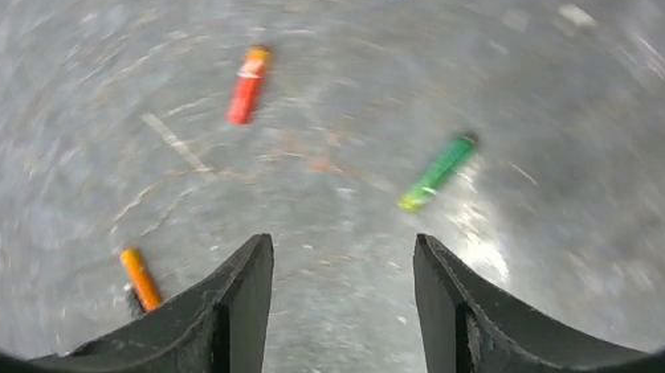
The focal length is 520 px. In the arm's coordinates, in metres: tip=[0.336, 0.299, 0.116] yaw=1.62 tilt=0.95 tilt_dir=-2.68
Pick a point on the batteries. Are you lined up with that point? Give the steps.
Batteries: at (439, 172)
Spot straight below the gripper: (450, 213)
Error right in the picture ≈ -0.005 m
Error up in the picture ≈ 0.019 m
Picture right, in the arm's axes = (cos(yaw), sin(yaw)) = (cos(1.62), sin(1.62)) = (-0.049, 0.999)
Picture up, in the arm's axes = (-sin(yaw), cos(yaw)) = (-0.999, -0.049)
Move = error right × picture right + error up × picture up = -0.005 × (-0.049, 0.999) + 0.019 × (-0.999, -0.049) = (-0.019, -0.006) m
New position = tip + move = (0.336, 0.299) + (-0.019, -0.006) = (0.317, 0.293) m
Distance to move = √((-0.019)² + (-0.006)²) = 0.01992 m
Lined up (within 0.02 m)? 0.01992 < 0.02, so yes
